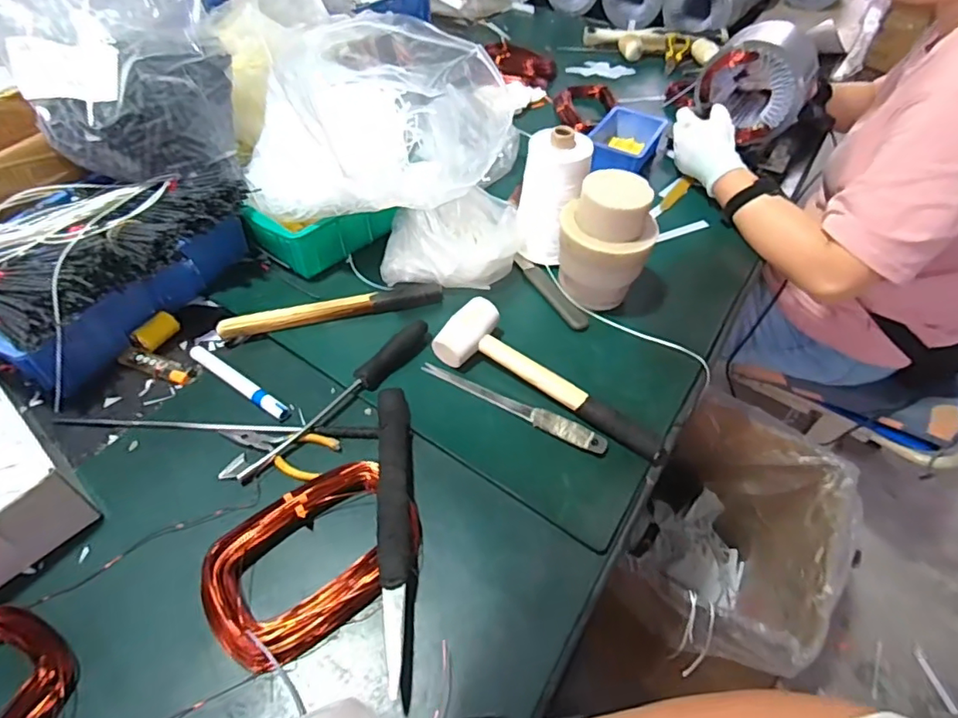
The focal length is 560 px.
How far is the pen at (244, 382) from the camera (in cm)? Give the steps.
Edge pixels: (190, 347), (288, 418)
Real span parallel to the image plane ≈ 12.9 cm
Apparent span = √((288 − 190)² + (418 − 347)²) = 121 px
Distance = focal length × real span ÷ apparent span = 560 × 12.9 ÷ 121 = 59.7 cm
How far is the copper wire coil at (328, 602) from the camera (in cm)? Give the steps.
Edge pixels: (200, 599), (378, 479)
Real span parallel to the image plane ≈ 18.4 cm
Apparent span = √((378 − 200)² + (599 − 479)²) = 215 px
Distance = focal length × real span ÷ apparent span = 560 × 18.4 ÷ 215 = 47.9 cm
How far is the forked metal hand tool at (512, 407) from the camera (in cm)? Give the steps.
Edge pixels: (425, 363), (607, 449)
Real span parallel to the image plane ≈ 21.2 cm
Apparent span = √((607 − 425)² + (449 − 363)²) = 201 px
Distance = focal length × real span ÷ apparent span = 560 × 21.2 ÷ 201 = 59.1 cm
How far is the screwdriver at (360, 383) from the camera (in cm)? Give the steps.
Edge pixels: (244, 485), (427, 323)
Real span parallel to the image plane ≈ 25.5 cm
Apparent span = √((427 − 244)² + (485 − 323)²) = 244 px
Distance = focal length × real span ÷ apparent span = 560 × 25.5 ÷ 244 = 58.5 cm
